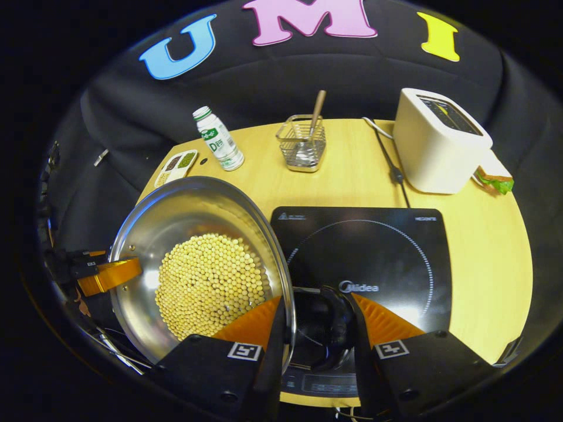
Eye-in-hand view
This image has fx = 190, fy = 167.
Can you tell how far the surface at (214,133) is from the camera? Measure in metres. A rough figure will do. ~0.38 metres
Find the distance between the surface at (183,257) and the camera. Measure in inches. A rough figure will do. ~9 inches
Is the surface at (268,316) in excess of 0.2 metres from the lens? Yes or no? no
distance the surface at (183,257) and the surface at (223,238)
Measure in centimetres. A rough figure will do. ~7 centimetres
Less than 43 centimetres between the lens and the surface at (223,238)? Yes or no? yes
